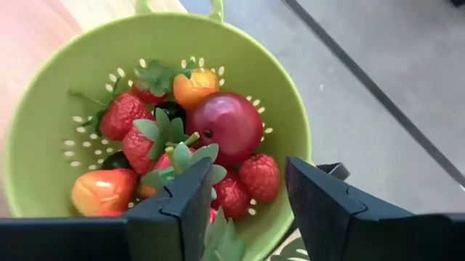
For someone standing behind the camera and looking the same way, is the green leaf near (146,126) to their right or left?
left
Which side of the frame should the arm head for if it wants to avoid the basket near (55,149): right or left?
right
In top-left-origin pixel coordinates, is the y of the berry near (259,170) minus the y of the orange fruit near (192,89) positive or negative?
positive
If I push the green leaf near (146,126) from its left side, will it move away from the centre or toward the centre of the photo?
toward the centre
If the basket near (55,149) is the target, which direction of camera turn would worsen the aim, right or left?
right
